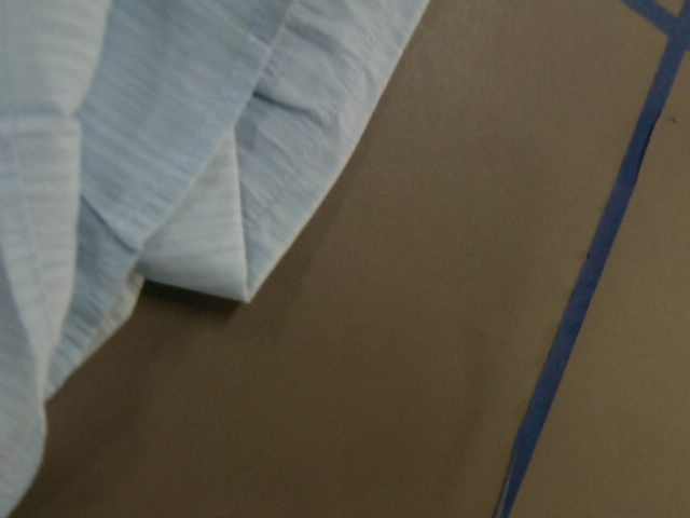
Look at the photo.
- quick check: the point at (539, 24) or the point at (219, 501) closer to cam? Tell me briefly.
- Should be the point at (219, 501).
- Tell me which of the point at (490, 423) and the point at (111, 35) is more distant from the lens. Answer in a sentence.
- The point at (490, 423) sits farther back.
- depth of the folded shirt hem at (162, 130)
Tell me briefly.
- About 160mm from the camera.
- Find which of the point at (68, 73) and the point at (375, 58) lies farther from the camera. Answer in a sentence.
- The point at (375, 58) is the more distant one.
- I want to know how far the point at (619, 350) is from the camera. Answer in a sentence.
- It's 209mm away.
